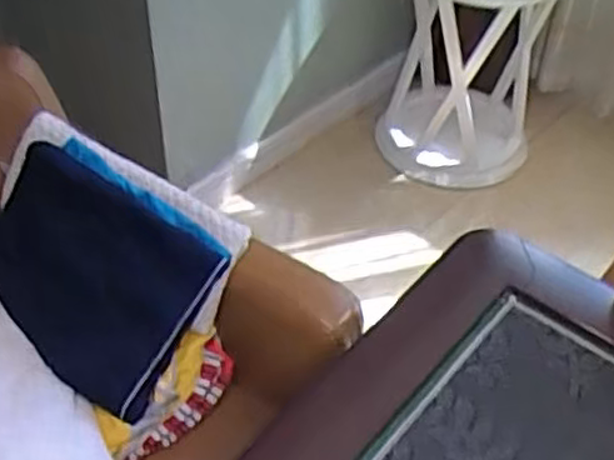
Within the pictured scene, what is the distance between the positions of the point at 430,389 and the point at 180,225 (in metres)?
0.367

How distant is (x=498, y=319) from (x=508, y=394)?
87 mm

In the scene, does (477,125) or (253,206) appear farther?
(477,125)

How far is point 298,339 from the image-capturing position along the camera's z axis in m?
0.993

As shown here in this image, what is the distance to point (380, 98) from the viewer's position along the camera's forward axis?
2.236 m

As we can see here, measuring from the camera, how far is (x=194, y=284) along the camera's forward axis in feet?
3.004

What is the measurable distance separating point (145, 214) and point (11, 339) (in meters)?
0.232

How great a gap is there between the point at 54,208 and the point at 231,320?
25.7cm

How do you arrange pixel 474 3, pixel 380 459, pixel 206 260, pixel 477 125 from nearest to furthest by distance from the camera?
pixel 380 459 → pixel 206 260 → pixel 474 3 → pixel 477 125

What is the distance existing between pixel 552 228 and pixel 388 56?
24.46 inches

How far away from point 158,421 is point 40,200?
11.93 inches

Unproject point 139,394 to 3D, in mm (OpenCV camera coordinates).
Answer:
(-195, 192, 931)

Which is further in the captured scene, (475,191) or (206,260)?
(475,191)

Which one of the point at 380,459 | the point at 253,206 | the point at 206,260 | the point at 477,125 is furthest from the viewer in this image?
the point at 477,125

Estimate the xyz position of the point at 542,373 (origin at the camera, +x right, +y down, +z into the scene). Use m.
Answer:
(0.226, 0.138, 0.777)

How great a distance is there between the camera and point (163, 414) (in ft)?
3.163

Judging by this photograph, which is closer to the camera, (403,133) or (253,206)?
(253,206)

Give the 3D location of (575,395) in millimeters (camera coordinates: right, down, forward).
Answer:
(253, 156, 762)

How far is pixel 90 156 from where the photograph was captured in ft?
3.155

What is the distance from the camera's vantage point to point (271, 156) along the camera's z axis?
1.954m

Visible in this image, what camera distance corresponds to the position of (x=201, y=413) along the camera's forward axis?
1005 mm

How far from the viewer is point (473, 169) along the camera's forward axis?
6.799 ft

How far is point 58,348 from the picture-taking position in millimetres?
942
